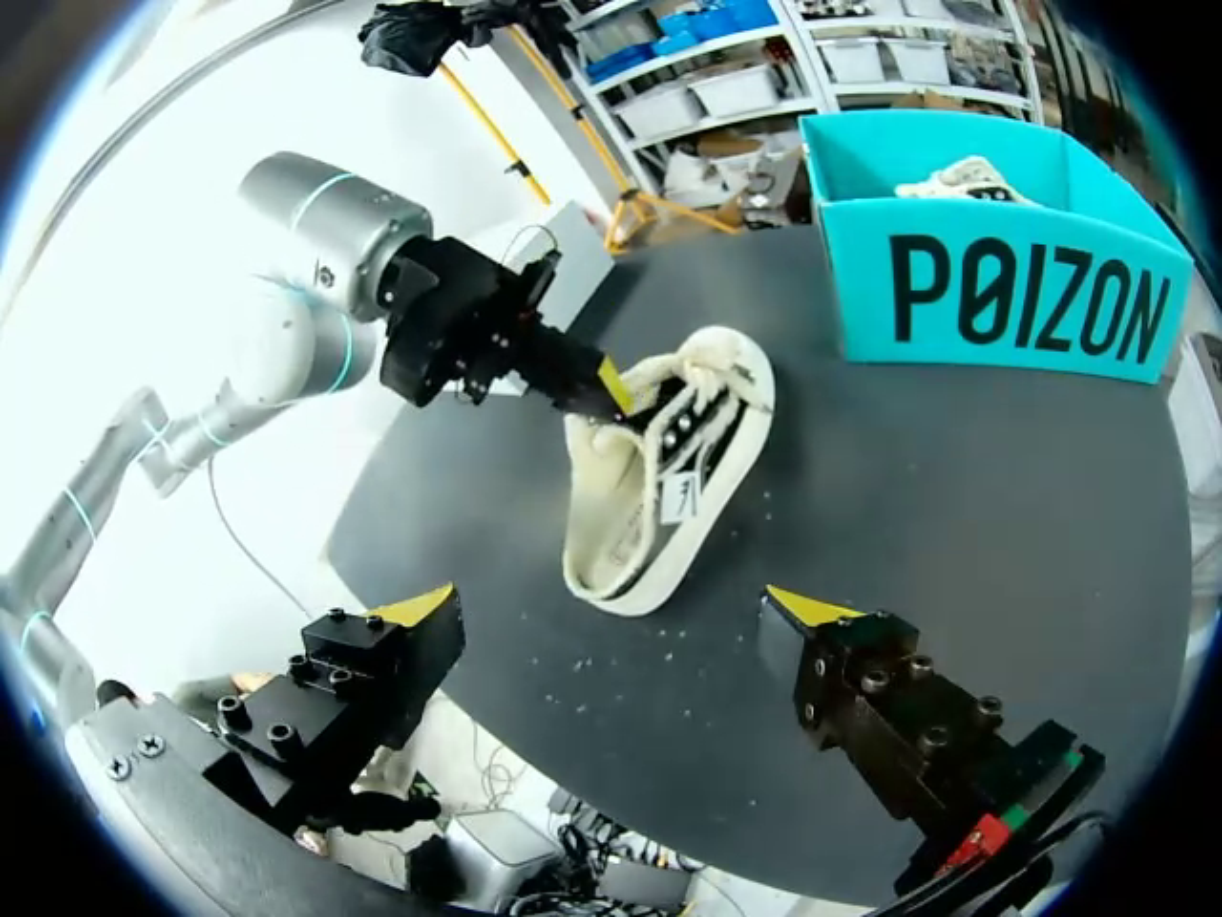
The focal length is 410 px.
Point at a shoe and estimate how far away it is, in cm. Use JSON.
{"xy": [655, 476], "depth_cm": 26.0}
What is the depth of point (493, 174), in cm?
160.2
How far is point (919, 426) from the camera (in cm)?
24.8
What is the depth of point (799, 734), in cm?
18.6
